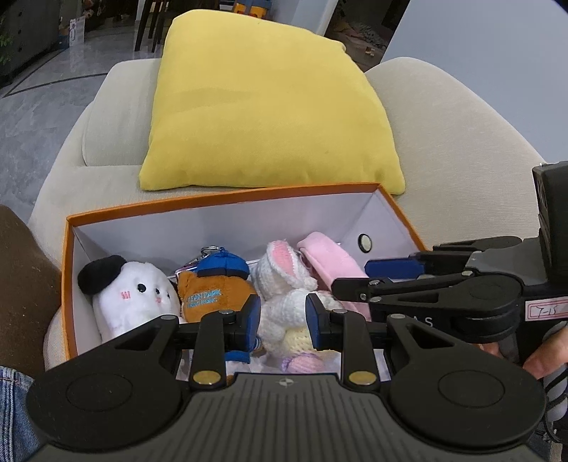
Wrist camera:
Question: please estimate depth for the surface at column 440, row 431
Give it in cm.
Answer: 3.8

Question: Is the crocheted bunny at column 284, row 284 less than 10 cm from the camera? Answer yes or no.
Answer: no

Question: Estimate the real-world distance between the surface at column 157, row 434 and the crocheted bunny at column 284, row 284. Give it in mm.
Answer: 196

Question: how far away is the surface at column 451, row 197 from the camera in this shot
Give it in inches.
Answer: 15.6

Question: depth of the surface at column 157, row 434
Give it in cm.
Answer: 3.9

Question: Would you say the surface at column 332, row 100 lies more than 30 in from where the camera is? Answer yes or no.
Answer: no

